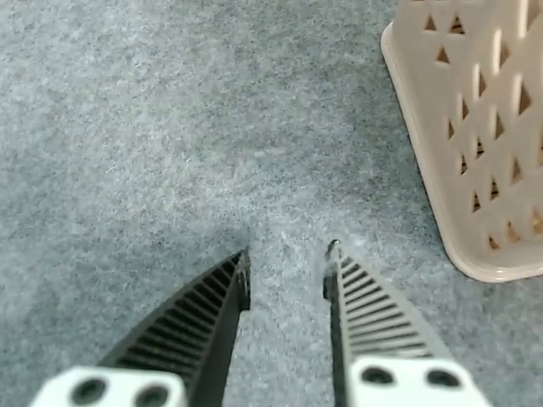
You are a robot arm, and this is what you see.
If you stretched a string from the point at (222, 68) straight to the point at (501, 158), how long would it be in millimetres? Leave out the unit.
147

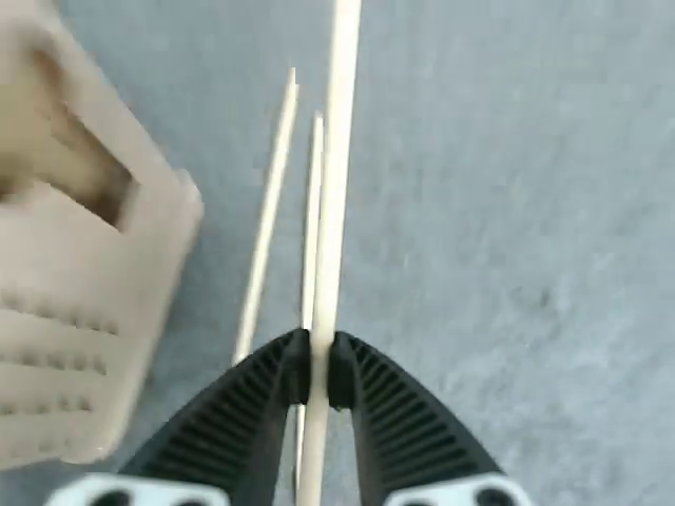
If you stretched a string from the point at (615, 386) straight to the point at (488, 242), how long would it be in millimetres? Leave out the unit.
89

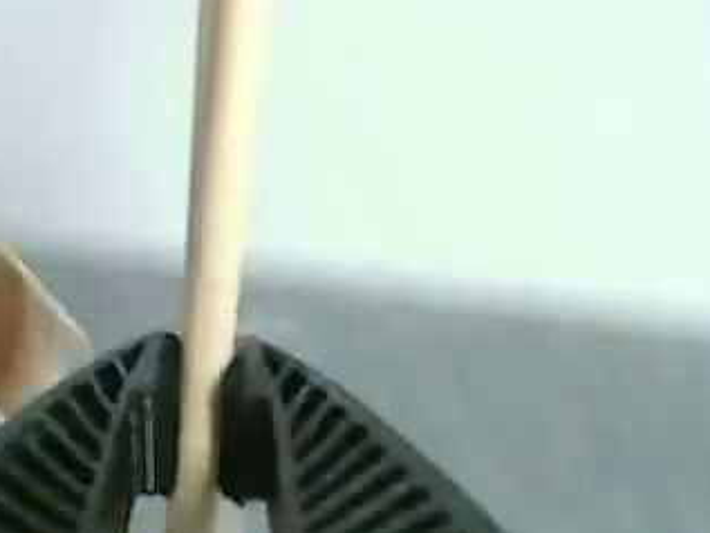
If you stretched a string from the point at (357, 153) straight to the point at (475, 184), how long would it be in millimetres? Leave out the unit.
57

